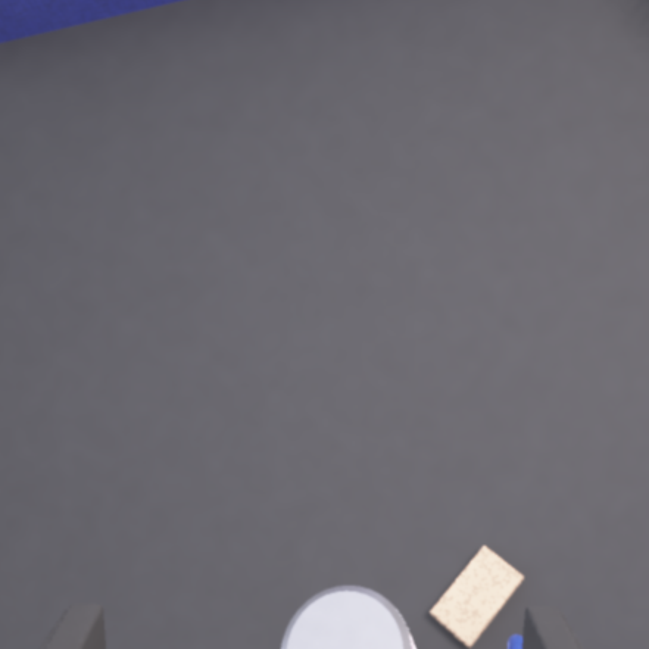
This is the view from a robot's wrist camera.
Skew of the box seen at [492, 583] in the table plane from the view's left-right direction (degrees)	45
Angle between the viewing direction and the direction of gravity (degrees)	39
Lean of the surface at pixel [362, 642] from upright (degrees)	90
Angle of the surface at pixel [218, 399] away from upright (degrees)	90
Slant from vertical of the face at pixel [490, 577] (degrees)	90
